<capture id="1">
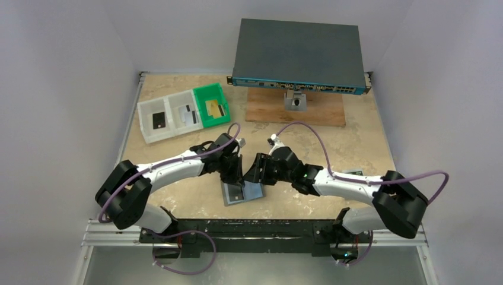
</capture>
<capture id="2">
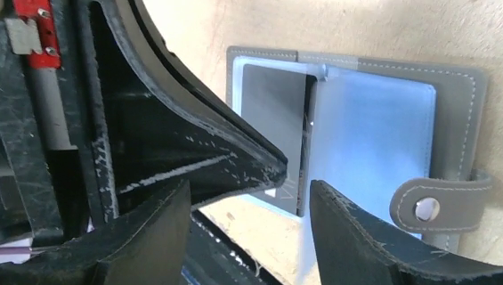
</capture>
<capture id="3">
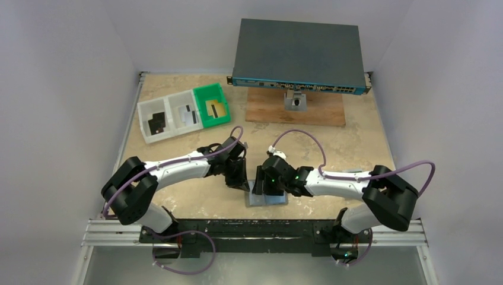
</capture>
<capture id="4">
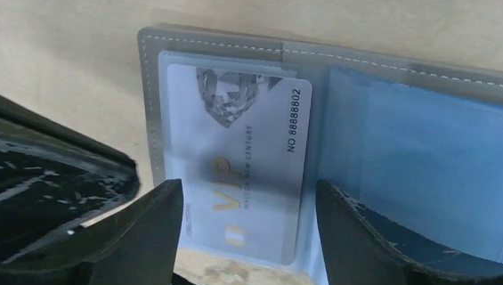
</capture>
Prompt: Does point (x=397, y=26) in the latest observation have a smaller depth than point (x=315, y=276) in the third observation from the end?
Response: Yes

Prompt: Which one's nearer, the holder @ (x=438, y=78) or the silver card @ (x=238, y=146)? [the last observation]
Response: The holder

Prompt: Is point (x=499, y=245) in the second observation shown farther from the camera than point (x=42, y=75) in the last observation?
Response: No

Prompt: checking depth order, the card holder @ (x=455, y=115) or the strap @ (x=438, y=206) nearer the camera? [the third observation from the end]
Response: The strap

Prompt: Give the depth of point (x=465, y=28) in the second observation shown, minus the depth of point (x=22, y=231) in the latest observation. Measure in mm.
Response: 36 mm

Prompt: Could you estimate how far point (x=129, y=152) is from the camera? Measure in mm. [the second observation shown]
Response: Around 153 mm

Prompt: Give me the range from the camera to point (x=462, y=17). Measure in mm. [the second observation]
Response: Around 157 mm

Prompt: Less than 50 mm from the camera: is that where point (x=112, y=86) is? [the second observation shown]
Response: No

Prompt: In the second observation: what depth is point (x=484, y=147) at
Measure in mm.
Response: Around 162 mm

